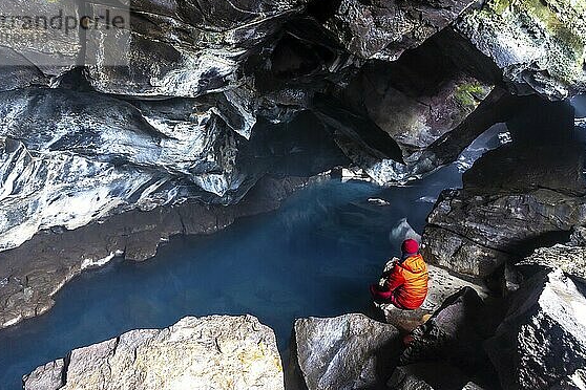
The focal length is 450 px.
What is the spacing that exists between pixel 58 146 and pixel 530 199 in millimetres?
8118

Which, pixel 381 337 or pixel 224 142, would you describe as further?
pixel 224 142

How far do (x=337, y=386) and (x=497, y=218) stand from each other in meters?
4.49

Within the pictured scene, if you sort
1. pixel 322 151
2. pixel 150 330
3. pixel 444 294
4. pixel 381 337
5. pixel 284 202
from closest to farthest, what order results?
pixel 150 330, pixel 381 337, pixel 444 294, pixel 322 151, pixel 284 202

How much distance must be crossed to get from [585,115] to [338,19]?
466 inches

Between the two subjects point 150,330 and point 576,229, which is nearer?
point 150,330

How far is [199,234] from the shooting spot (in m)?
13.6

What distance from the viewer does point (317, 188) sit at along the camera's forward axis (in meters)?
19.5

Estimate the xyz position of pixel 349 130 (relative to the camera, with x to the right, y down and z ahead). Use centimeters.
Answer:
(104, -120, 834)

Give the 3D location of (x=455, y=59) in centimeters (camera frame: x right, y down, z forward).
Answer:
(204, -171, 566)

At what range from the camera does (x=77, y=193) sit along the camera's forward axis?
29.1ft

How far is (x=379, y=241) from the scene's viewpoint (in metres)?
14.3

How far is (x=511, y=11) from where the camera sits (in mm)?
4699

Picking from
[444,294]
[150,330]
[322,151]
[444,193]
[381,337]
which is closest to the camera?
[150,330]

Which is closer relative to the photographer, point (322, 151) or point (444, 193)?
point (444, 193)

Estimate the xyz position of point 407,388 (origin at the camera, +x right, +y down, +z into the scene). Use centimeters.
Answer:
(128, 216, 500)

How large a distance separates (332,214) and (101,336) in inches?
385

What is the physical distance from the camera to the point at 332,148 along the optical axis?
1193 cm

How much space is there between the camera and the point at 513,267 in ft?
25.1

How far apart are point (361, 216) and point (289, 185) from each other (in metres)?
2.99

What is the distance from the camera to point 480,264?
8307 millimetres

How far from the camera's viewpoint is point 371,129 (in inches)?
296

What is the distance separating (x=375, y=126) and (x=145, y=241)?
25.6 ft
